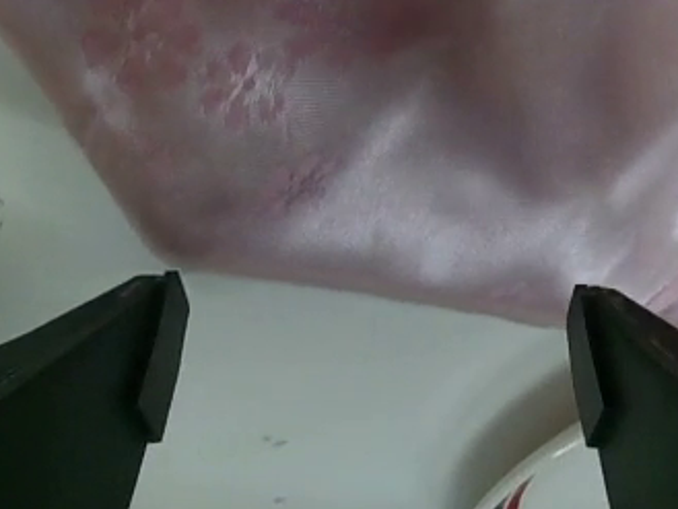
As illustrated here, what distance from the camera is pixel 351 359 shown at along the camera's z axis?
0.23 metres

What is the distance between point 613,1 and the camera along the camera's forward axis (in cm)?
14.0

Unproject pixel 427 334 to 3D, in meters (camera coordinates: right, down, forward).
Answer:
(0.025, 0.022, 0.226)

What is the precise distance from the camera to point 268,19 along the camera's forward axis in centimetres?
13.9

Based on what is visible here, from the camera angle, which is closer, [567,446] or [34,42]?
[34,42]

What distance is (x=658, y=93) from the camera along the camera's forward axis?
0.16 meters

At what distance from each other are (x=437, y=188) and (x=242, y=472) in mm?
138

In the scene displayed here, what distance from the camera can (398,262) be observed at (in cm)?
18.9

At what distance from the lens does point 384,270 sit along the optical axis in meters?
0.19

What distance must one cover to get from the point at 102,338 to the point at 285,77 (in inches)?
2.28

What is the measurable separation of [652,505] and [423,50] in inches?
3.37

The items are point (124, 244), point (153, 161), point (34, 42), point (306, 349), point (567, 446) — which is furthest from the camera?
point (567, 446)

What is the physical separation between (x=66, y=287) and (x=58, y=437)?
90mm

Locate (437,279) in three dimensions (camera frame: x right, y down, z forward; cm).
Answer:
(2.4, 0.6, 19.4)

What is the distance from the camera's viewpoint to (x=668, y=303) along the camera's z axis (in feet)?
0.69

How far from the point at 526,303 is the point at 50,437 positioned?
0.13 metres

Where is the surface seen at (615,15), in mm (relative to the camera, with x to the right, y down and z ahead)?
(50, -44, 142)

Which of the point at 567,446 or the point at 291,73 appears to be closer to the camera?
the point at 291,73

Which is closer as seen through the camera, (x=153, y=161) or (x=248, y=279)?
(x=153, y=161)

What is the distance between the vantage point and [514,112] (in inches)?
6.27

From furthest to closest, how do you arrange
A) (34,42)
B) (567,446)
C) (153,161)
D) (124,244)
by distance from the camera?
(567,446) → (124,244) → (153,161) → (34,42)

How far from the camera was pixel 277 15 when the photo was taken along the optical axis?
138mm

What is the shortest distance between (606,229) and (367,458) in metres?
0.13
